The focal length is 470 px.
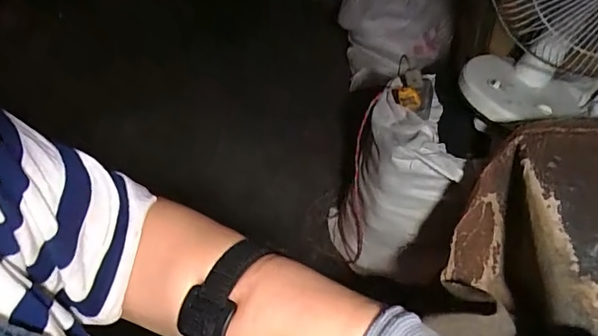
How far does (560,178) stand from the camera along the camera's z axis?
597 mm

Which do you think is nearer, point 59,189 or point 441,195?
point 59,189

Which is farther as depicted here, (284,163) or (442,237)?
(284,163)

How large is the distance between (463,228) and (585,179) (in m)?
0.172

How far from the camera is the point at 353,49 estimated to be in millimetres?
1861

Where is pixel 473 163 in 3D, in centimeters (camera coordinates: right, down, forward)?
(30.2, -0.9, 80.9)

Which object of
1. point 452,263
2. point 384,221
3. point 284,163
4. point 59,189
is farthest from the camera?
point 284,163

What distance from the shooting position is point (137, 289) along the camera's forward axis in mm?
316

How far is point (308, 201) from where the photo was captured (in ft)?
4.729

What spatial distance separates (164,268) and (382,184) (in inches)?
26.21

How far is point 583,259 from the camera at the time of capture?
50.0cm

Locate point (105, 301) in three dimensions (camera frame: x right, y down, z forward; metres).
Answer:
(-0.127, 0.087, 0.307)

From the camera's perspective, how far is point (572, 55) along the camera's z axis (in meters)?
0.718

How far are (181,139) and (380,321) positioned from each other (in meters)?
1.372

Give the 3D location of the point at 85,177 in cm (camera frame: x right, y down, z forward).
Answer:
(-13.6, 0.6, 29.8)

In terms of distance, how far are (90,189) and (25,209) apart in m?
0.050

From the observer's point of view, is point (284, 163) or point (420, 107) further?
point (284, 163)

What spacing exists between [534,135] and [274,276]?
513 millimetres

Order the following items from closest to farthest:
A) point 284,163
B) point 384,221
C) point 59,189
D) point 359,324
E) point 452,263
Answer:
point 359,324 < point 59,189 < point 452,263 < point 384,221 < point 284,163

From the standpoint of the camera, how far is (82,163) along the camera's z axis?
12.07 inches

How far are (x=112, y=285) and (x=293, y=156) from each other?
1.138 meters

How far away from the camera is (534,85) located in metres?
0.934

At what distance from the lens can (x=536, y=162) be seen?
0.613 meters
